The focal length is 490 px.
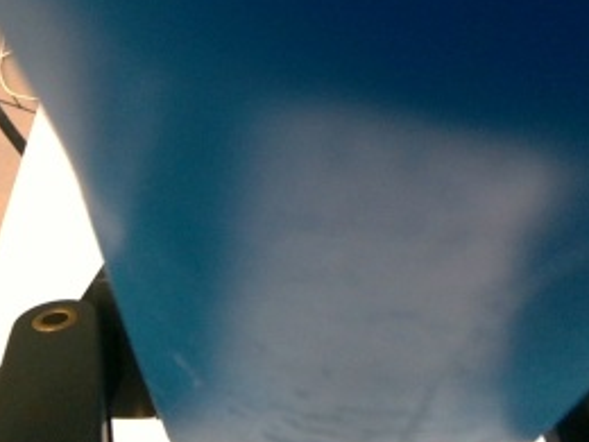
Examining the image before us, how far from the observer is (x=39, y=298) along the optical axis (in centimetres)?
28.9

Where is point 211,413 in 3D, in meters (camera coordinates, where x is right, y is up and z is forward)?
(-0.013, -0.030, 0.077)

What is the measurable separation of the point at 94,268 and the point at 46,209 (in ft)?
0.211

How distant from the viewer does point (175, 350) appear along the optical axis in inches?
2.67

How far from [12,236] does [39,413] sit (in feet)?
0.993

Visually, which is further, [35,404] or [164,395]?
[164,395]

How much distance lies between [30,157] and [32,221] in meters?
0.063

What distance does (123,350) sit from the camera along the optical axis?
3.15 inches

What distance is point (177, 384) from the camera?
0.074m

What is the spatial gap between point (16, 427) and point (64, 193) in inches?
12.28

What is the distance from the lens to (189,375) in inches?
2.78

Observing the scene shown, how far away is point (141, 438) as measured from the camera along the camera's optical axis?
0.811 feet

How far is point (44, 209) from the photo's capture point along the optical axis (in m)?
0.328

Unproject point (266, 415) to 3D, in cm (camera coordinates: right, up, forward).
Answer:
(-0.4, -2.9, 7.3)

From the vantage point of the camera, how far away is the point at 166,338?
6.7 centimetres
